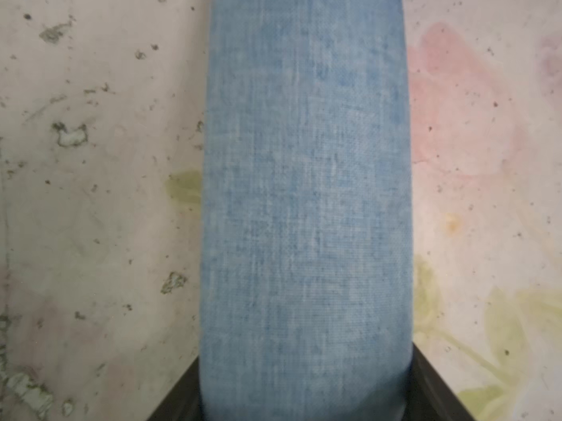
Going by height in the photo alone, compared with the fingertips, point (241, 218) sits higher.
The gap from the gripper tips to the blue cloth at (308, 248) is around 4.8 centimetres.
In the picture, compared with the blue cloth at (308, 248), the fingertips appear lower.
